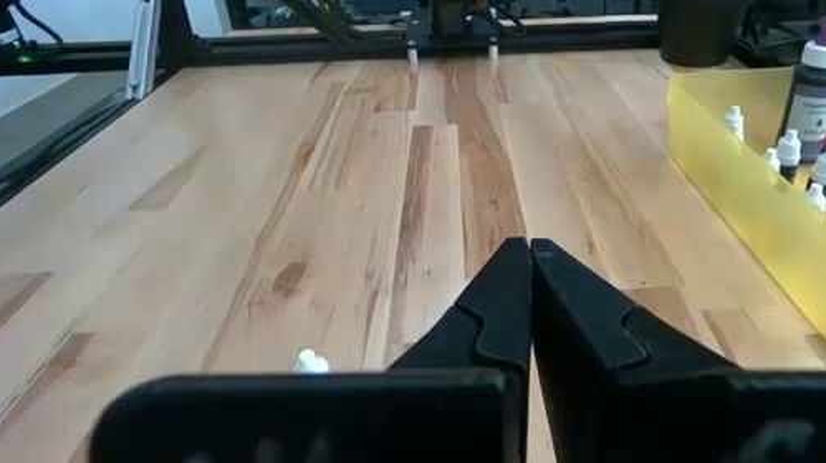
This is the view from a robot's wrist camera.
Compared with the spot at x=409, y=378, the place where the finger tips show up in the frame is higher.
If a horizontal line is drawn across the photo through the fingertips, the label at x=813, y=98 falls above it.
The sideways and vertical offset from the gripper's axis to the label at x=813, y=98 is 0.25 m to the right and 0.04 m down.
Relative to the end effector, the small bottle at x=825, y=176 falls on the right.
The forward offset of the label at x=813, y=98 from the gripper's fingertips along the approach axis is 0.32 m.
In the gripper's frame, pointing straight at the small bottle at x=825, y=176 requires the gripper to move down.
